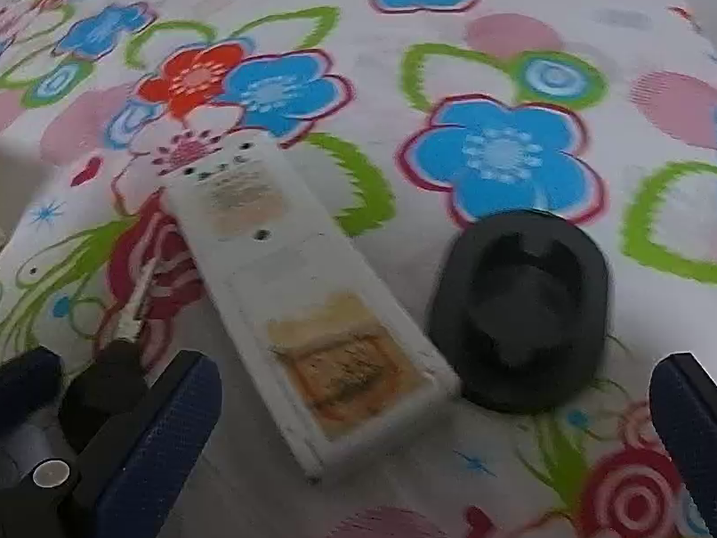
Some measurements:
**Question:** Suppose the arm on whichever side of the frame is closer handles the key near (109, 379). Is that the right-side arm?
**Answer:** no

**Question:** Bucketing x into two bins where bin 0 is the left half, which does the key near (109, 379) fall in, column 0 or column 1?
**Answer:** column 0

